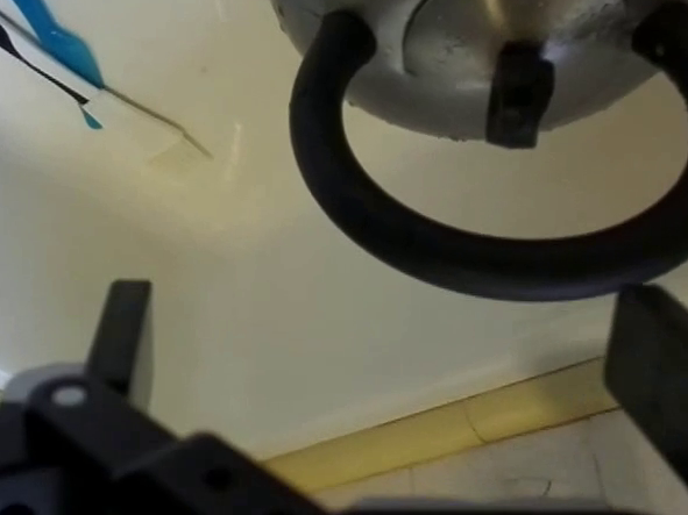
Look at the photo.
**I need the depth offset of the spot at pixel (x=224, y=248) relative to the lid at (x=494, y=8), please. Reply in plain English.**
The depth gap between the lid at (x=494, y=8) and the farther spot at pixel (x=224, y=248) is 30.8 cm.

**Compare the depth of the spot at pixel (x=413, y=365) and the spot at pixel (x=243, y=285); which is closer to the camera? Reply in plain English.**
In this photo, of the spot at pixel (x=413, y=365) and the spot at pixel (x=243, y=285), the one closer to the camera is the spot at pixel (x=413, y=365).

**distance camera the spot at pixel (x=99, y=123)
Reply in plain English.**
From where the picture was taken, the spot at pixel (x=99, y=123) is about 50.5 cm away.

